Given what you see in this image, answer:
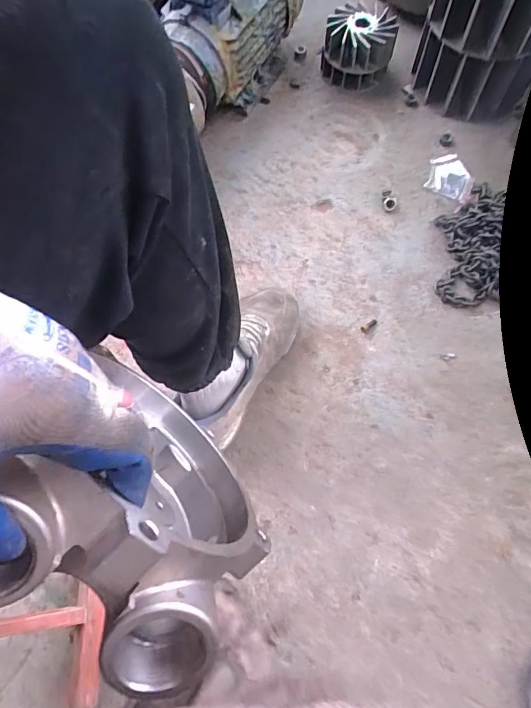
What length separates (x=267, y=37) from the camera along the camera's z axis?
0.854 m

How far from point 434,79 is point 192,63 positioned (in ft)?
1.586

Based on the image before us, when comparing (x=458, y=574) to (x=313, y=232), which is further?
(x=313, y=232)

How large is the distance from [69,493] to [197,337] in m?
0.212

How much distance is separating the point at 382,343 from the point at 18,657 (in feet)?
2.269

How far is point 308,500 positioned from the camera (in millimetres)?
638

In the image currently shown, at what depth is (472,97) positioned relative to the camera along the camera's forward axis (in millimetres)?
867

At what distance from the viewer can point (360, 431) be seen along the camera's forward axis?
67.2cm

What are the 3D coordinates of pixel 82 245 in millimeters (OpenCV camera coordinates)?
(-106, -63, 251)

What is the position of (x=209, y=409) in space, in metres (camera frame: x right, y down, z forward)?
(-0.074, 0.074, 0.576)

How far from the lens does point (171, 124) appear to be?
27.0 cm

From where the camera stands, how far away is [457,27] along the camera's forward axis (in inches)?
30.46

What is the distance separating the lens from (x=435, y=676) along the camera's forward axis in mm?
555

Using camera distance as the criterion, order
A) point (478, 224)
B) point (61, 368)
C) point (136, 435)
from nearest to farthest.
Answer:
point (61, 368)
point (136, 435)
point (478, 224)

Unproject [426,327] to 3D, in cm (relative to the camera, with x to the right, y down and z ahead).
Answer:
(27.4, -4.4, 73.5)

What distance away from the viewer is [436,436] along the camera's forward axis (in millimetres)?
669

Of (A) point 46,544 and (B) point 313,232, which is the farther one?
(B) point 313,232

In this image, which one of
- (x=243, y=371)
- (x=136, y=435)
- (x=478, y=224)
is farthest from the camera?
(x=478, y=224)

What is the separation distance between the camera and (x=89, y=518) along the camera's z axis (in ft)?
0.710

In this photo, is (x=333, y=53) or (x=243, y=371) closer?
(x=243, y=371)

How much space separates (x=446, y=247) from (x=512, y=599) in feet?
1.835

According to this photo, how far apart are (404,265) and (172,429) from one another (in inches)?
21.96

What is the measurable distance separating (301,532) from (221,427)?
0.192 m
